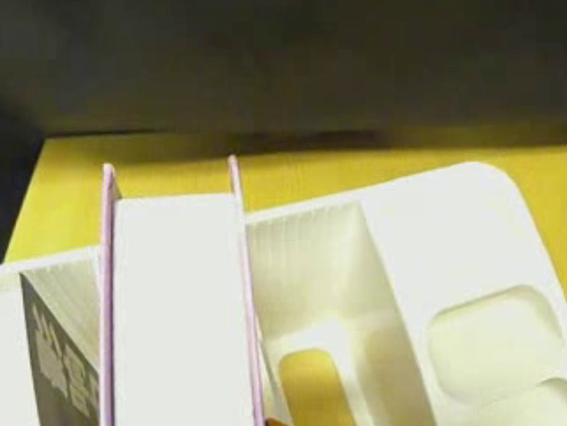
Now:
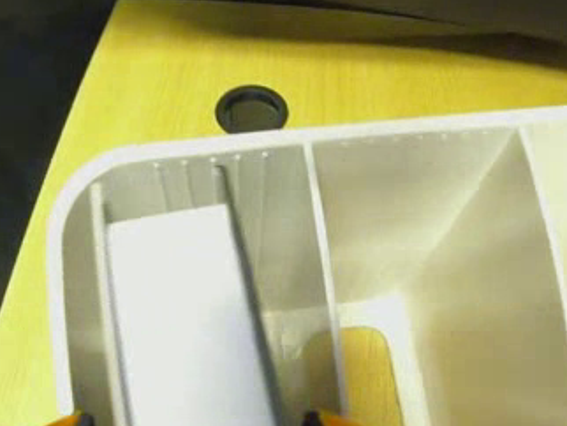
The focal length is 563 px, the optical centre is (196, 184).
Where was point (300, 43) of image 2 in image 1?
[186, 161]
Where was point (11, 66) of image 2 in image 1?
out of view
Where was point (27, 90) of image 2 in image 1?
out of view
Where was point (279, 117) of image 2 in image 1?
hidden
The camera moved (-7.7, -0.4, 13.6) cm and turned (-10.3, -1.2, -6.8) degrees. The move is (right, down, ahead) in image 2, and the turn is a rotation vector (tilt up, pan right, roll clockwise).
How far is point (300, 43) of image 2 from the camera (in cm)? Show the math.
Match in image 1: (186, 161)
Lens distortion: too large to triangulate
Depth by eye ≈ 43.2 cm
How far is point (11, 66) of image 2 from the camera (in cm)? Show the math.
Match in image 1: out of view, so can't triangulate
Depth by eye ≈ 42.5 cm
